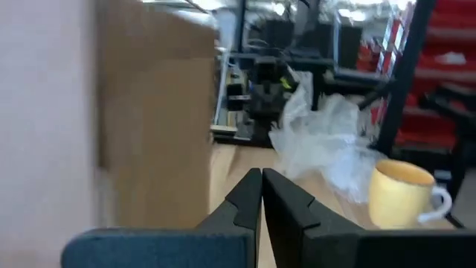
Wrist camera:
Query: How far should you strafe to line up with the mug? Answer in a sentence.
Result: The left/right displacement of the mug relative to the tool tip is 247 millimetres to the right.
Query: Need depth of the mug from the camera. Answer in a sentence.
Result: The mug sits 375 millimetres from the camera.
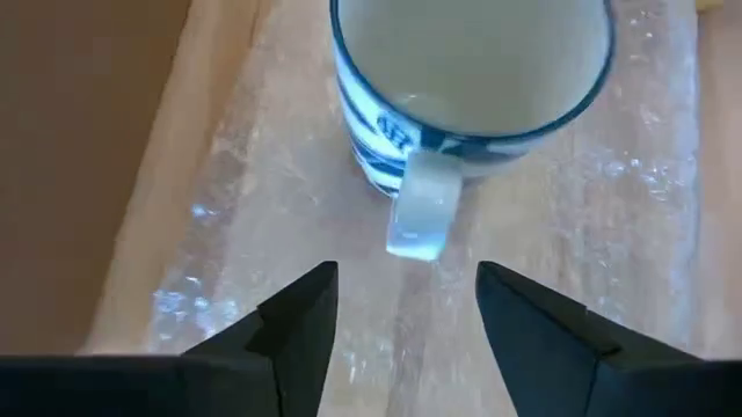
Query: How far should you strafe to line up with the bubble wrap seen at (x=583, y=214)? Answer in a sentence.
Result: The left/right displacement of the bubble wrap relative to the tool tip is 108 millimetres to the right.
Query: Need depth of the bubble wrap from the camera. Answer in a sentence.
Result: The bubble wrap sits 211 millimetres from the camera.
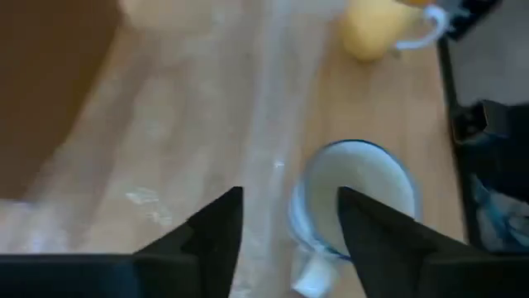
Query: How far should you strafe to line up with the mug seen at (x=377, y=21)? Answer in a sentence.
Result: The left/right displacement of the mug seen at (x=377, y=21) relative to the tool tip is 118 millimetres to the right.
Query: Need depth of the white handle seen at (x=434, y=12) from the camera. Answer in a sentence.
Result: The white handle seen at (x=434, y=12) sits 312 millimetres from the camera.
